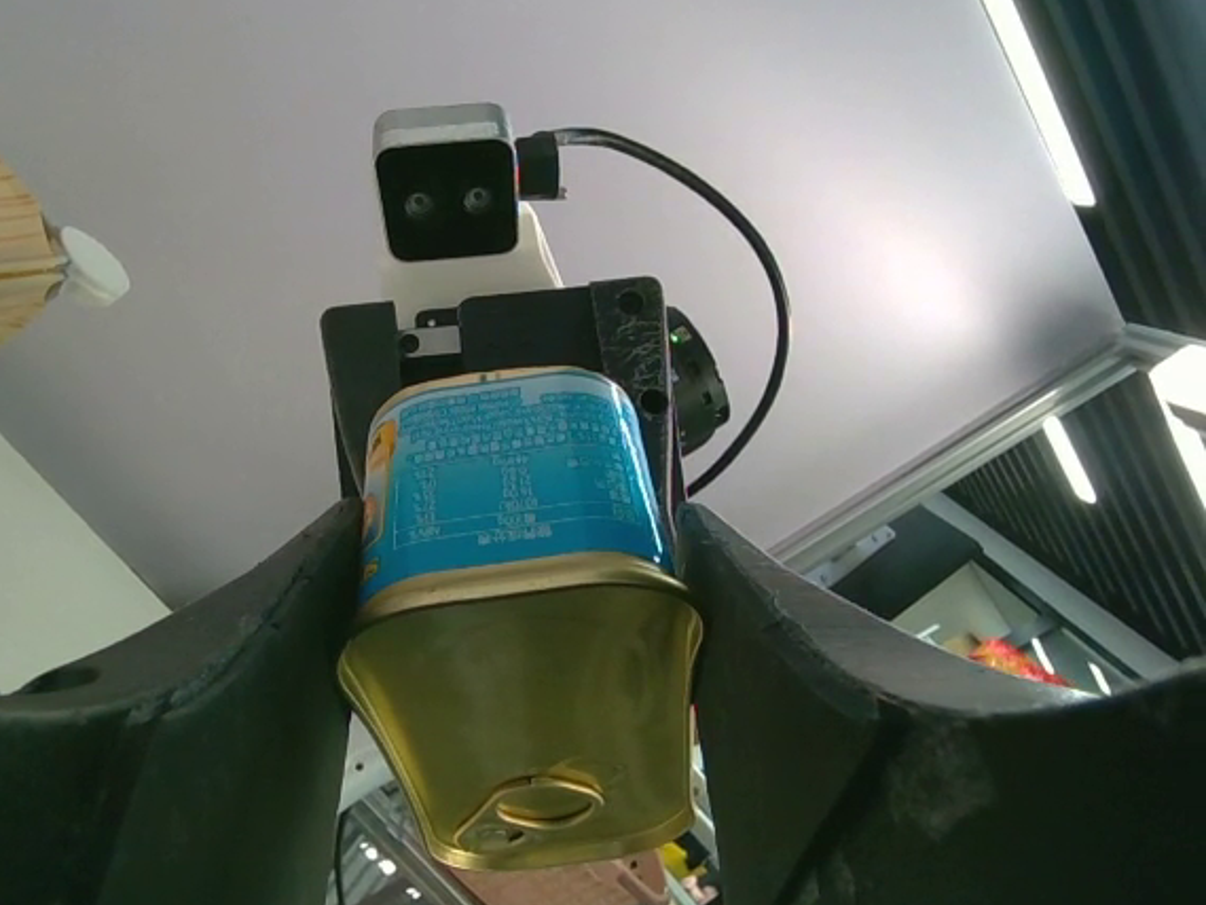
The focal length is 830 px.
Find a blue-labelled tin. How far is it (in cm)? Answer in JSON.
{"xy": [494, 468], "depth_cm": 12.9}
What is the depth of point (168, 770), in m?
0.061
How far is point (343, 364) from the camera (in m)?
0.229
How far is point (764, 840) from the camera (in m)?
0.093
